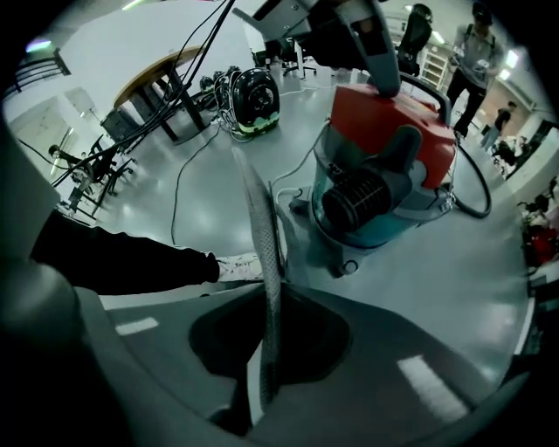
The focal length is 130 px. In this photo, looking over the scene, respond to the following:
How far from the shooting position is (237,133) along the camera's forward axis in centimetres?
80.4

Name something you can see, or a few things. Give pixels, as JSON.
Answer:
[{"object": "thin grey textured strip", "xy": [257, 218]}, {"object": "black handle", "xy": [430, 90]}]

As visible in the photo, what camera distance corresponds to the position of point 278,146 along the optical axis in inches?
27.88

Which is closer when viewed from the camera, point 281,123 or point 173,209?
point 173,209

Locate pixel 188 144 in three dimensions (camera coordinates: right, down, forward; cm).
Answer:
(-81.2, -67.7, 95.6)

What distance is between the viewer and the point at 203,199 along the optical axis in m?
0.645

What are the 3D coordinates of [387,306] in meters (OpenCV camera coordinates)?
(0.396, 0.315, 0.343)

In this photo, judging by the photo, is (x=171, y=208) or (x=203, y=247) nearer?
(x=203, y=247)

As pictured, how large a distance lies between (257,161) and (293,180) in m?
0.249

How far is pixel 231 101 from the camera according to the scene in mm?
586

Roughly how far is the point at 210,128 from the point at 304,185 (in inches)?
42.93

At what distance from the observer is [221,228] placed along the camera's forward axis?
0.559 metres

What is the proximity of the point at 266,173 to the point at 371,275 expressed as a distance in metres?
0.634

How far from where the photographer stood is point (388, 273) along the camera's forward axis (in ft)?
1.262

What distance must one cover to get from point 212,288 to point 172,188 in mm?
722

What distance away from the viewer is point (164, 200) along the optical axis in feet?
2.346

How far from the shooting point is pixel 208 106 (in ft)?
4.404

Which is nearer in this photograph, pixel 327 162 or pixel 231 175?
pixel 327 162
